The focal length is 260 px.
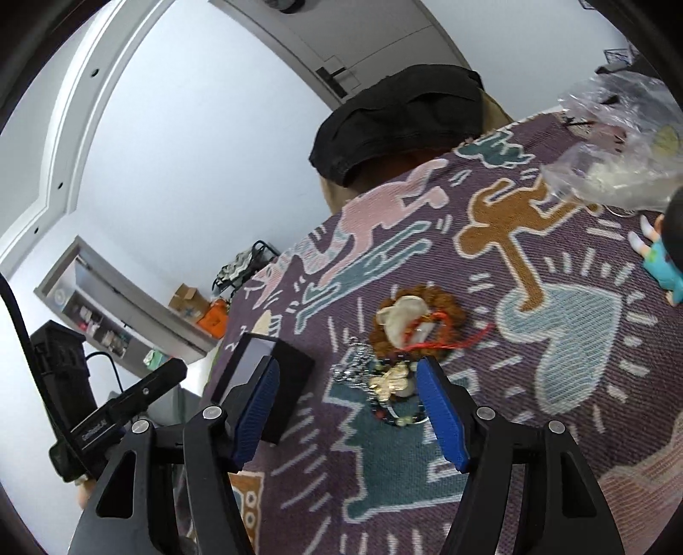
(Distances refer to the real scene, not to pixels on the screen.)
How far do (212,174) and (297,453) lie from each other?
1.85 m

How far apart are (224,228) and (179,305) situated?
1.08 metres

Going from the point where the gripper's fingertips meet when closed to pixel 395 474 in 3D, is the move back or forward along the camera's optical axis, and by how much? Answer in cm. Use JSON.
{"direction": "forward", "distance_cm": 3.8}

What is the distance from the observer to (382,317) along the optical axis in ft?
0.81

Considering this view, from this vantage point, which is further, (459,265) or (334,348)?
(334,348)

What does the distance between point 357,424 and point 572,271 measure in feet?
0.77

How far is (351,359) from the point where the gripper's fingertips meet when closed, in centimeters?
14.8

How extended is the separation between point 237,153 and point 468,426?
183.4 centimetres

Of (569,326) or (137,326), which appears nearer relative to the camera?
(569,326)

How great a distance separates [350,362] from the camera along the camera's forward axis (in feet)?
0.88

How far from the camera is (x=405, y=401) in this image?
203 millimetres

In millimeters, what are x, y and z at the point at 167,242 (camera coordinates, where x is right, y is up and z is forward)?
(-1581, 454, 1908)

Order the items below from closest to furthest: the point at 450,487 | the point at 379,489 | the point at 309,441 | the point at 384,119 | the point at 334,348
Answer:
the point at 450,487, the point at 379,489, the point at 309,441, the point at 334,348, the point at 384,119

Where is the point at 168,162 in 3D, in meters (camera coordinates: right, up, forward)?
(-1.282, 0.950, 1.404)

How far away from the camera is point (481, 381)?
0.17 metres

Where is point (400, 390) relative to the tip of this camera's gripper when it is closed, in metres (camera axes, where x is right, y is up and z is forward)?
(0.041, -0.038, 0.063)

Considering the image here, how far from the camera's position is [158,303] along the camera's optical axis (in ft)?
7.47

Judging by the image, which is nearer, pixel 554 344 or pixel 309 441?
pixel 554 344

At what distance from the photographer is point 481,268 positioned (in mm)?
229

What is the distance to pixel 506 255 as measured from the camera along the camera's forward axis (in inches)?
8.53

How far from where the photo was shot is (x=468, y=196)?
29.8cm

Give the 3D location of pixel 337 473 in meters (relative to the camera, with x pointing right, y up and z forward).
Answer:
(-0.007, -0.160, 0.196)

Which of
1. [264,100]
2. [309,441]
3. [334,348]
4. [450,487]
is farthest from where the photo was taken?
[264,100]

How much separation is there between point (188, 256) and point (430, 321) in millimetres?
2359

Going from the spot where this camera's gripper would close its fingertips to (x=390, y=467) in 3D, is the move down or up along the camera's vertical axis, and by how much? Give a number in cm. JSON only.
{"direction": "down", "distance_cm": 10.1}

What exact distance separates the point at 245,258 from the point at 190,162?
85.6cm

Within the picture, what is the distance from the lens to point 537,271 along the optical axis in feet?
0.61
